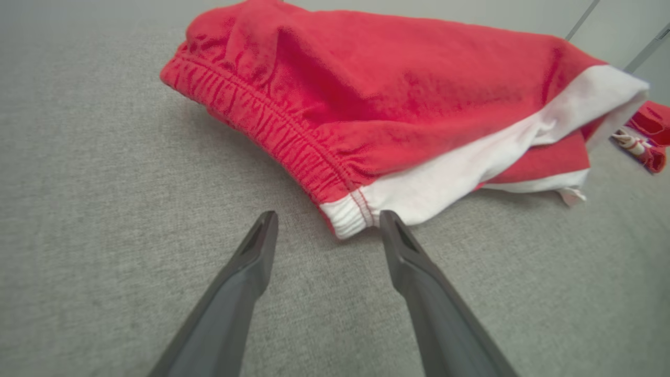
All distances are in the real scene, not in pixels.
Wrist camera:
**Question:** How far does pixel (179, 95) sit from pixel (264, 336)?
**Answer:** ~16 centimeters

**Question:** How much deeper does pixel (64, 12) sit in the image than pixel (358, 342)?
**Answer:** ~12 centimeters

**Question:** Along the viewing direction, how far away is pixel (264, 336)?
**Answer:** ~10 centimeters

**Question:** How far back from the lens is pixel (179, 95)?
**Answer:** ~17 centimeters

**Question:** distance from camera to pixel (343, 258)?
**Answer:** ~12 centimeters

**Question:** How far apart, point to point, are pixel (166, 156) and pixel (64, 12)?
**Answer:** ~25 centimeters

